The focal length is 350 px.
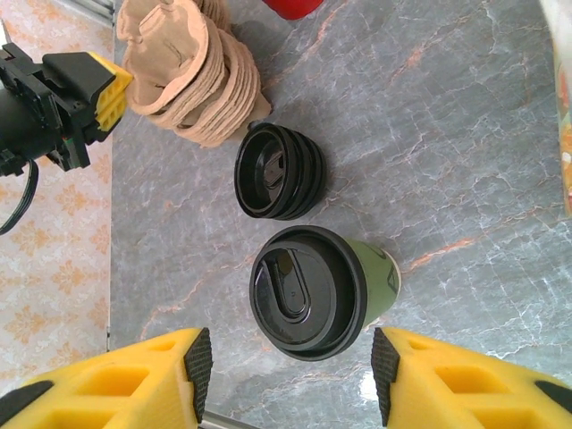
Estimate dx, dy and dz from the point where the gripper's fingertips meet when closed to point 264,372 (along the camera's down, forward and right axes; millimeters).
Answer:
(143, 293, -29)

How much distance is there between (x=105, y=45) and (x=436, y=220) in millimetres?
766

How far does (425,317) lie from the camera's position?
288 mm

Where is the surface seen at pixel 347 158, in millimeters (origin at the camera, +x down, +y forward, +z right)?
(-52, 343, 56)

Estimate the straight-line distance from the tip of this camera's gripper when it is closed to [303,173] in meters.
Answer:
0.228

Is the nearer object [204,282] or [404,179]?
[404,179]

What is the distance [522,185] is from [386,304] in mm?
133

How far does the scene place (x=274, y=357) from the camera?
379 millimetres

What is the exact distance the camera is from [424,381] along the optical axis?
0.207ft

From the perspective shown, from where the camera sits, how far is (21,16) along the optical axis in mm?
616

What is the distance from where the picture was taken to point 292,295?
8.96 inches

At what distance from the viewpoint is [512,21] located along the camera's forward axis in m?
0.266

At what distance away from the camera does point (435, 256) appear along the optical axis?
28.7 cm

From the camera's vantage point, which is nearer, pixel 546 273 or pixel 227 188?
pixel 546 273

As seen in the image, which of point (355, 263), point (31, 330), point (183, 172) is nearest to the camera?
point (355, 263)

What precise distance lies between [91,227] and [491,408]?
740 millimetres

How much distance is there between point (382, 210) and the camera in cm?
31.8

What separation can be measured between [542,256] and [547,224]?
2.3 centimetres

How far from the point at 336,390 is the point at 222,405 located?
167mm

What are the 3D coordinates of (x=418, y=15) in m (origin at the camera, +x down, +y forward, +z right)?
(-0.176, 0.310, 0.116)

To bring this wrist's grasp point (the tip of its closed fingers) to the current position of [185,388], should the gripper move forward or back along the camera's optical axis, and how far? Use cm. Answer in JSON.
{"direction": "back", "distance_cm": 1.8}

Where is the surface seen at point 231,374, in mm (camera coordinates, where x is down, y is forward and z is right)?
(196, 416, -70)

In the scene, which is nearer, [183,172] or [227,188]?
[227,188]

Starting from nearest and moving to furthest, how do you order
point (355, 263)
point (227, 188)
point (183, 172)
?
point (355, 263), point (227, 188), point (183, 172)

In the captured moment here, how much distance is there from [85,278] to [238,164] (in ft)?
1.550

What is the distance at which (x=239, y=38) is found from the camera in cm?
45.0

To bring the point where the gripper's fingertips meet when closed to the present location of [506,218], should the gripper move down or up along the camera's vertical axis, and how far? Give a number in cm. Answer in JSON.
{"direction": "up", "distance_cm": 3.0}
